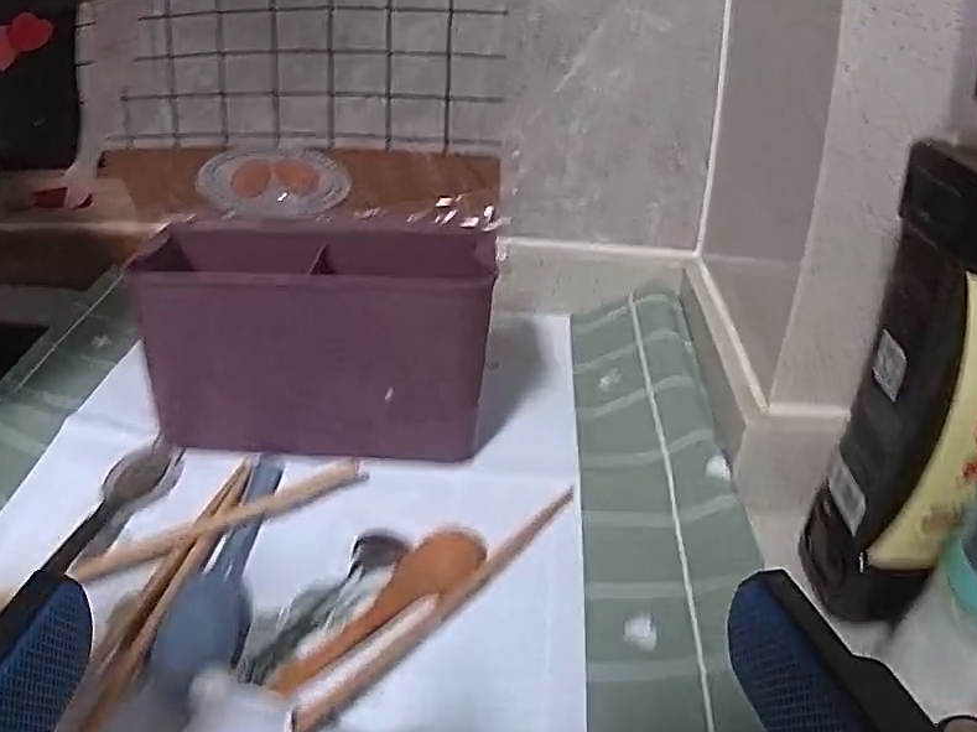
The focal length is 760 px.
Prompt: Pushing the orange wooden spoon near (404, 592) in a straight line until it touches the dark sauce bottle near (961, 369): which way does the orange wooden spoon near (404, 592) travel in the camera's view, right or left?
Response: right

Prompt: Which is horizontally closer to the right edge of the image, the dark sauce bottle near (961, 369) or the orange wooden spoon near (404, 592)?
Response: the dark sauce bottle

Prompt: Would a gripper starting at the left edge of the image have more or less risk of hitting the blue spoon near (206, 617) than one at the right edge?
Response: more

